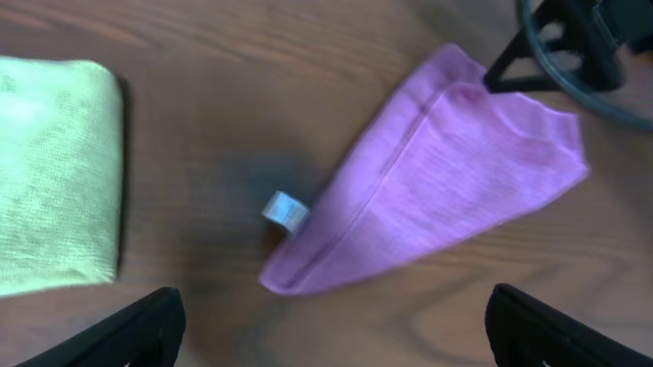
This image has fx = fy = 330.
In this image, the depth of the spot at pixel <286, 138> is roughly 10.3 inches.
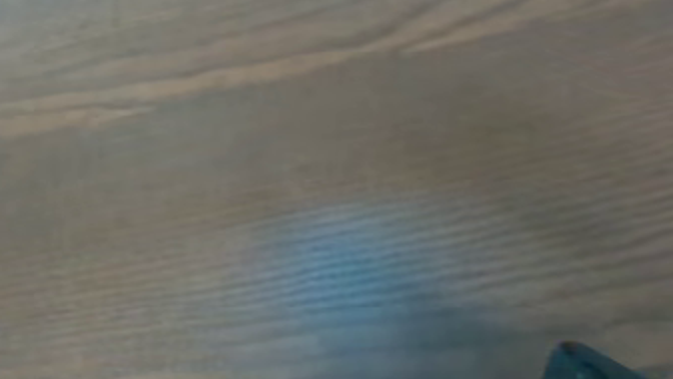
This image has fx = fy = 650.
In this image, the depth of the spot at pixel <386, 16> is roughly 14.7 inches.
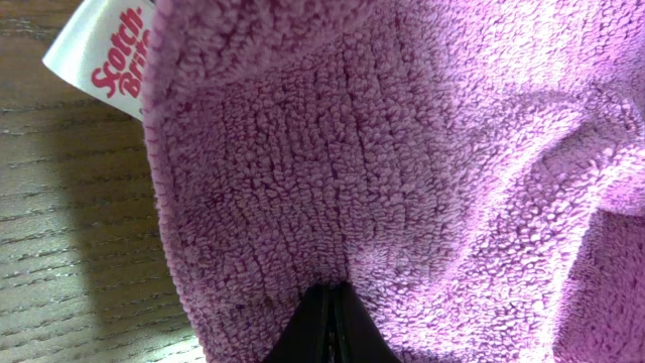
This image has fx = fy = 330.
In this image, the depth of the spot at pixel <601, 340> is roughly 5.0 inches.
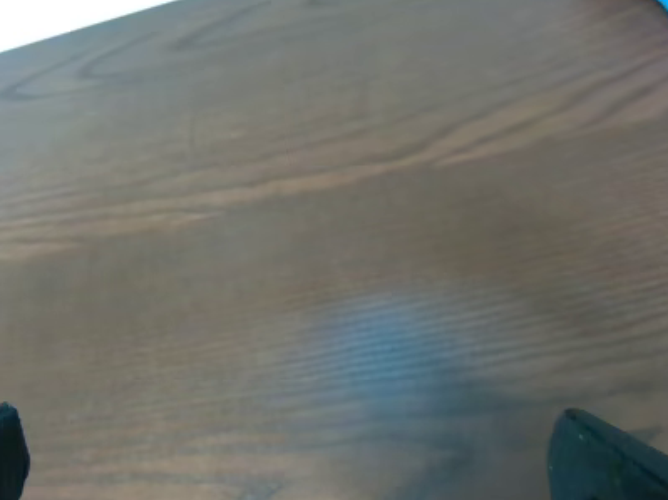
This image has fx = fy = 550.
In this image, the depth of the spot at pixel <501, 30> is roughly 17.0 inches.
